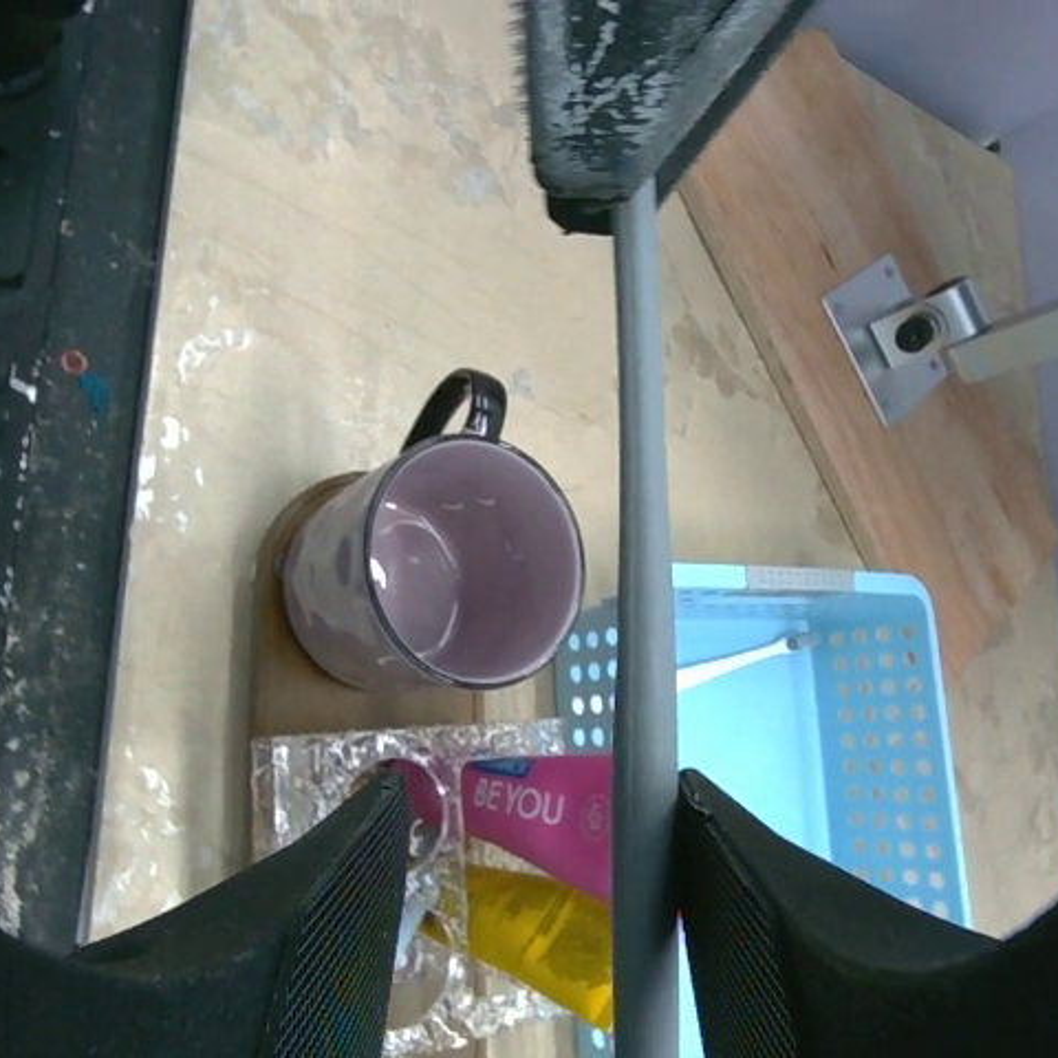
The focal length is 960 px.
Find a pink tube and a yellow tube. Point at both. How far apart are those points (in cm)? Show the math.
Pink tube: at (534, 799), depth: about 30.5 cm
Yellow tube: at (541, 931), depth: about 29.3 cm
Gap in the image plane: about 3.8 cm
Depth gap = 30.5 - 29.3 = 1.2 cm
Total distance = sqrt(gap in the image plane^2 + depth gap^2) = sqrt(3.8^2 + 1.2^2) = 4.0 cm
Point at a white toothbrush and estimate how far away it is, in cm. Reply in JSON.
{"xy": [787, 644], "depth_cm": 56.6}
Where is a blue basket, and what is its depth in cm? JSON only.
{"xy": [814, 728], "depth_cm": 57.1}
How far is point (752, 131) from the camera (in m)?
0.627
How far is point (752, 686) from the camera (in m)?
0.549
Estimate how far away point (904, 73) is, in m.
0.793
